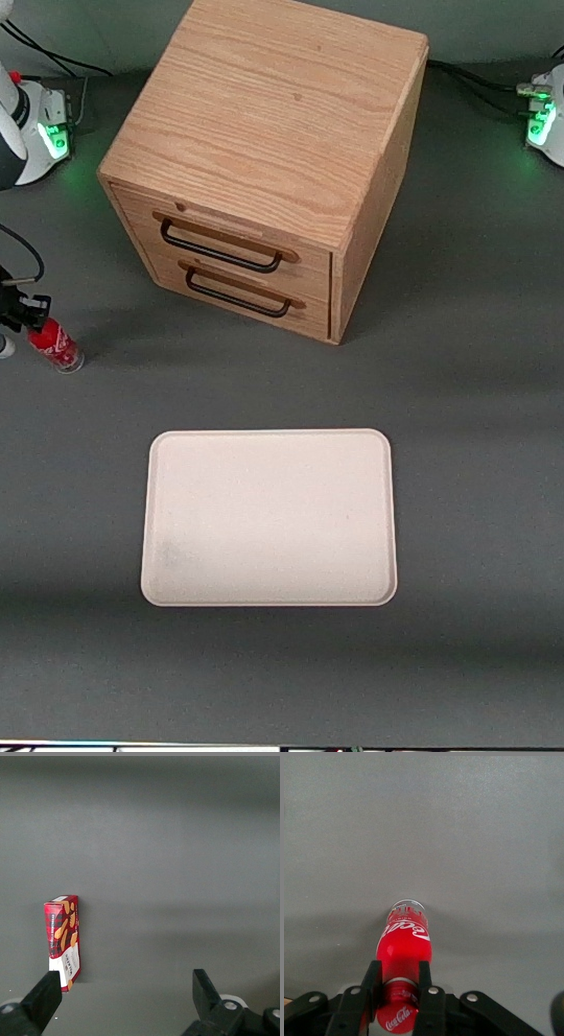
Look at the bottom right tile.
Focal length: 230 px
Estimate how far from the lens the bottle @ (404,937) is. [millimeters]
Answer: 186 mm.
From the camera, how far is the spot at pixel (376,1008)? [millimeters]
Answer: It's roughly 133 mm from the lens.
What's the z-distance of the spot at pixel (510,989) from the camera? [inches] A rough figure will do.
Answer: About 14 in.
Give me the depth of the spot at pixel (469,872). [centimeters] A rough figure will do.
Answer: It's roughly 31 cm from the lens.
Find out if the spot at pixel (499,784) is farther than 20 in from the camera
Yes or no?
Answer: No.
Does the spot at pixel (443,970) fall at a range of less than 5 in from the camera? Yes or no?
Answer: No.
